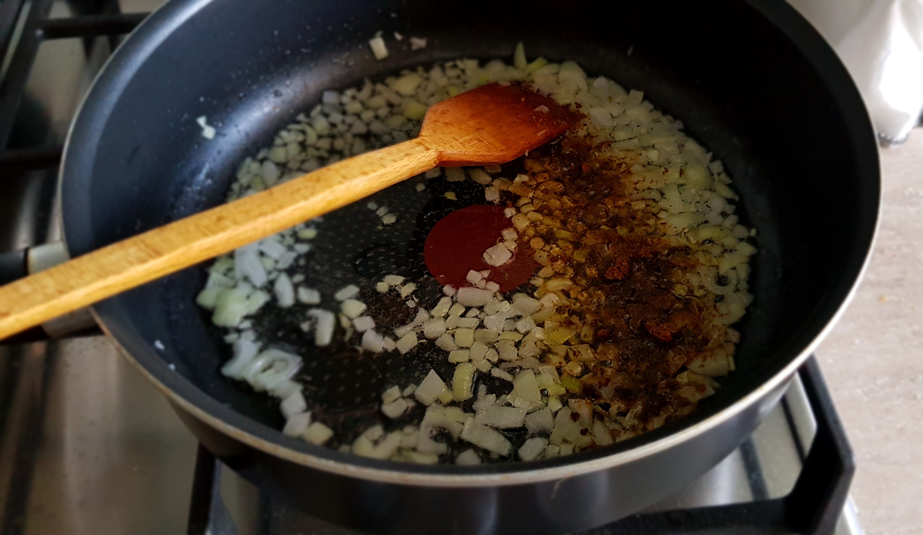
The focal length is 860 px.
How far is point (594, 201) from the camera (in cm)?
31.2
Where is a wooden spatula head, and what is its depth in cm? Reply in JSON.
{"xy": [492, 125], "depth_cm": 32.4}
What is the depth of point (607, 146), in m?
0.328
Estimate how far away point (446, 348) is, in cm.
29.0
